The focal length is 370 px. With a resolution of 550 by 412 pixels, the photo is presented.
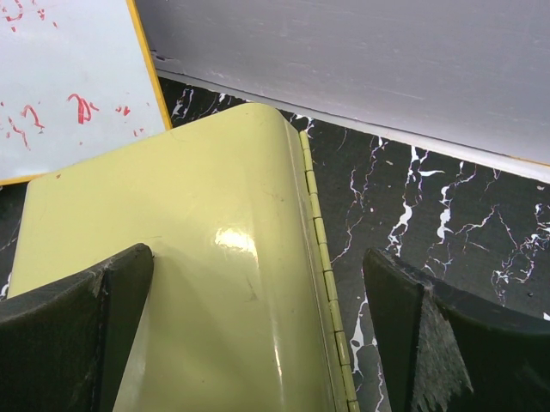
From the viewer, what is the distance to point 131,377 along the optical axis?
13.9 centimetres

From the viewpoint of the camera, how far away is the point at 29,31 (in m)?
0.340

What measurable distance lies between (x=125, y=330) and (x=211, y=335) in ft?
0.096

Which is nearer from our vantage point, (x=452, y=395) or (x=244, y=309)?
(x=452, y=395)

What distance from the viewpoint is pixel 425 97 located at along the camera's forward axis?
34.1 centimetres

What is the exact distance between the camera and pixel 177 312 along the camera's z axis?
0.140 metres

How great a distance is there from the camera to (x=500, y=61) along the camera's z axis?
0.937 feet

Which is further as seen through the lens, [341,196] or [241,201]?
[341,196]

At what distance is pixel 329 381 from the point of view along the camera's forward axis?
0.131m

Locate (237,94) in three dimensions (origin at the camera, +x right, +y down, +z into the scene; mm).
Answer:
(-44, -132, 445)

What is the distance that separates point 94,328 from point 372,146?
0.329 meters

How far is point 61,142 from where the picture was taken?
1.267 ft

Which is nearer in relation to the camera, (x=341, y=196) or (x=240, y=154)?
(x=240, y=154)

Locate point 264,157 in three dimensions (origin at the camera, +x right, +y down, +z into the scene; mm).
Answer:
(-4, -20, 153)

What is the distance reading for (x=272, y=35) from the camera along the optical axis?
0.364 meters

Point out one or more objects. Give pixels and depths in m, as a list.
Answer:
- chest (211, 240): 0.145 m

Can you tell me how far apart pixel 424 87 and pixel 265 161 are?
0.800 feet

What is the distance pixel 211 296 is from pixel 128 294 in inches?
1.15
